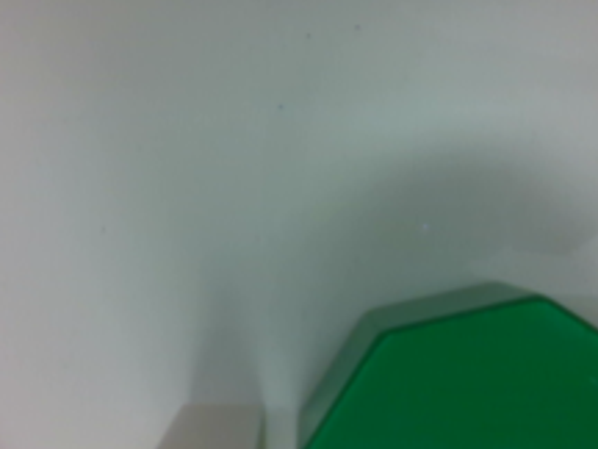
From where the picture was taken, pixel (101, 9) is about 15.2 cm away.
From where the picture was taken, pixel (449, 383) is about 12.5 cm away.
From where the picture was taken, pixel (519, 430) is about 12.5 cm away.
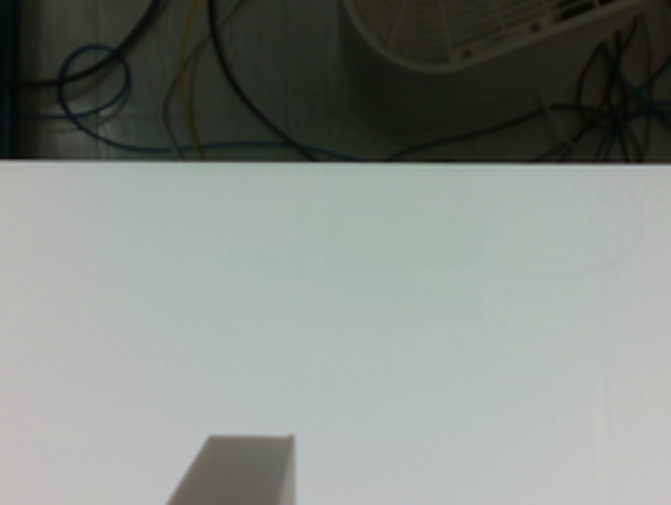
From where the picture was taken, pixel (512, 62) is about 101.9 cm away.
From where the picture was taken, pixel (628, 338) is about 44.6 cm away.
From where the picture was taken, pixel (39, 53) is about 144.0 cm away.
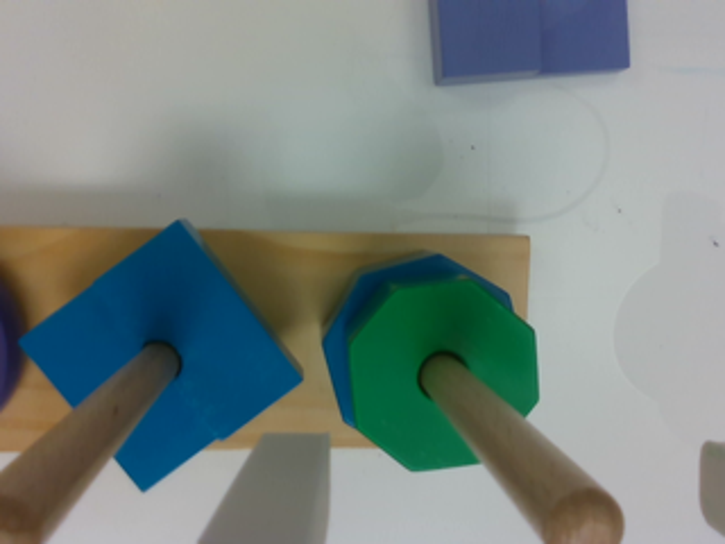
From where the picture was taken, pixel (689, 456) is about 31.0 cm away.
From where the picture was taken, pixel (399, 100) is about 28.9 cm away.
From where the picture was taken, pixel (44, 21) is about 27.7 cm away.
